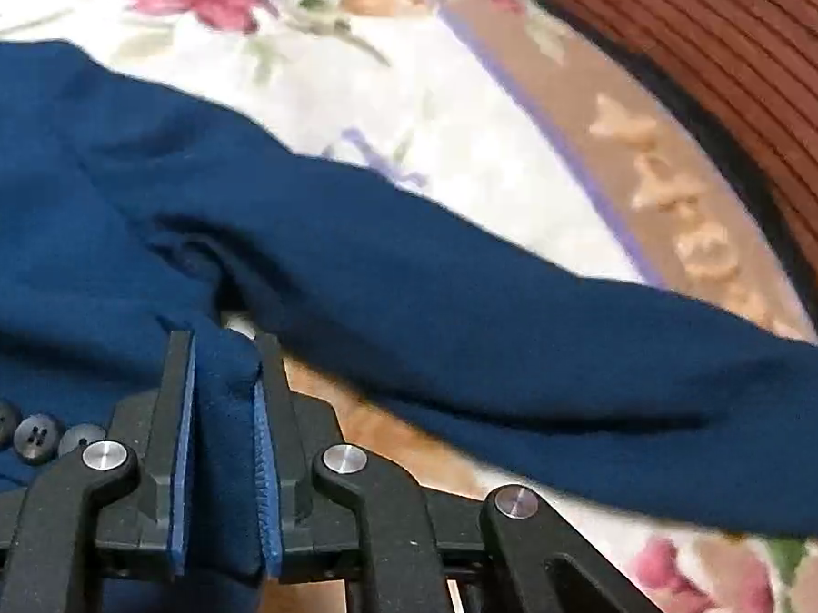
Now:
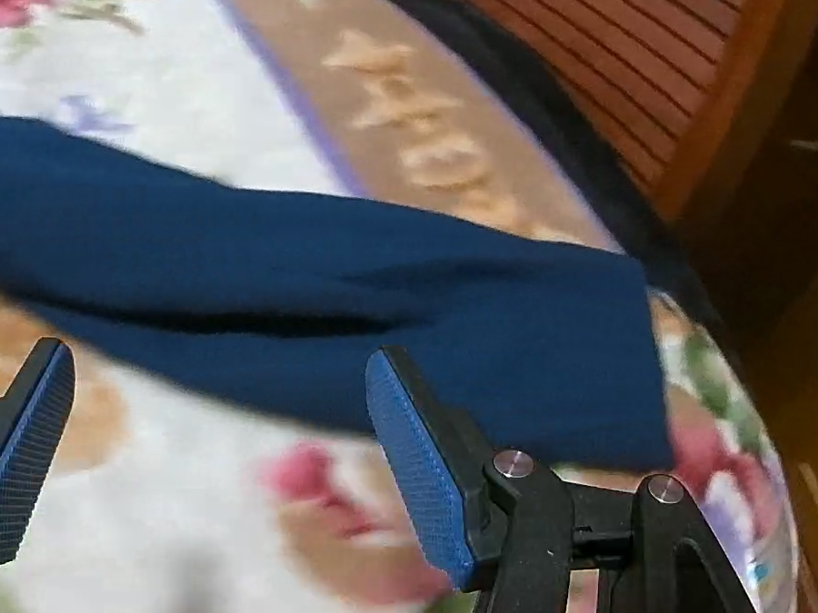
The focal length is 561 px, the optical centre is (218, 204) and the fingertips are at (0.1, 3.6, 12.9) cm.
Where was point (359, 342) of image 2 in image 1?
[679, 438]
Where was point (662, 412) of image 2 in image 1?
out of view
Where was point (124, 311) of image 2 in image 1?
[515, 417]
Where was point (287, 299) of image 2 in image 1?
[648, 402]
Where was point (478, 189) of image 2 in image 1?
[735, 281]
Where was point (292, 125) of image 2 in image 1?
[582, 199]
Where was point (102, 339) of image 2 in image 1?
[486, 446]
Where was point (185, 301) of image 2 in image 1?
[572, 406]
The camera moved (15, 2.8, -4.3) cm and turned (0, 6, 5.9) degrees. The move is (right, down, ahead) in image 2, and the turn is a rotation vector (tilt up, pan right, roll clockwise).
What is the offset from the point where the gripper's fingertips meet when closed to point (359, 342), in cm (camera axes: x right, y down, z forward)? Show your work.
Match in image 1: (679, 438)
Lens distortion: too large to triangulate
Estimated depth: about 24.0 cm
Right of the camera: about 6.3 cm
Down from the camera: about 6.2 cm
From the fingertips = (right, down, depth) - fingertips = (6.3, 6.2, 24.0) - (0.1, 3.6, 12.9) = (6.2, 2.6, 11.1) cm
Between the fingers? no
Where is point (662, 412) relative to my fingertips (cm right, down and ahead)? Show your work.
Match in image 1: out of view, so can't triangulate
Estimated depth: about 18.5 cm
Right of the camera: about 20.6 cm
Down from the camera: about 9.7 cm
From the fingertips = (right, down, depth) - fingertips = (20.6, 9.7, 18.5) - (0.1, 3.6, 12.9) = (20.5, 6.1, 5.6) cm
Between the fingers? no
